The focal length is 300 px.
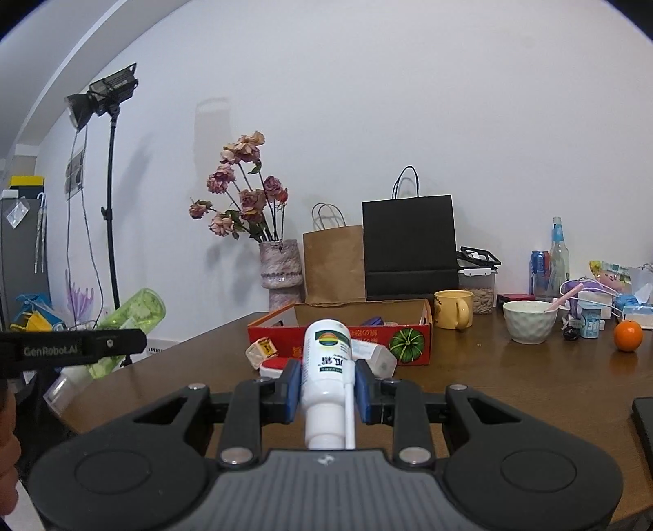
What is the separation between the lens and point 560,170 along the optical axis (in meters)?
0.68

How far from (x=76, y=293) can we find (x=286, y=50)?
2.04m

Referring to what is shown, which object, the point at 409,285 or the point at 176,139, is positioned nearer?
the point at 409,285

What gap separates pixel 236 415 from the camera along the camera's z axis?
73 mm

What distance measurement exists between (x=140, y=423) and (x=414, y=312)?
0.67m

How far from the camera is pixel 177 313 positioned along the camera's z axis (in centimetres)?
126.2

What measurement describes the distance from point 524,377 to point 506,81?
92.1 cm

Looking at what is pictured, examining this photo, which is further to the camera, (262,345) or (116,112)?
(116,112)

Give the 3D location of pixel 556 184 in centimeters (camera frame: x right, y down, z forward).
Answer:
(70.2, -33.8, 69.3)

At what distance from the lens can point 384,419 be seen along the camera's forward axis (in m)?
0.10

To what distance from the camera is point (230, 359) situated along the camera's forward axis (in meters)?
0.59

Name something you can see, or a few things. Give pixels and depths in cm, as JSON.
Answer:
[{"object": "red box", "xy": [408, 341], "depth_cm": 47.3}, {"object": "white spray bottle", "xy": [327, 375], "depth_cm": 12.7}]

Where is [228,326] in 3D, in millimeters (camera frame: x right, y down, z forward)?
(-288, 95, 850)

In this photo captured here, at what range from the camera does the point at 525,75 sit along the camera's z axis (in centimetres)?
64.3

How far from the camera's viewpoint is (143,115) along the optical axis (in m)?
1.18

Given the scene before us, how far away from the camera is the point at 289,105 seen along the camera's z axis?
3.072ft

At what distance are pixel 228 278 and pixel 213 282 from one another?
0.267ft

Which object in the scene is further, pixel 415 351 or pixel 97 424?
pixel 415 351
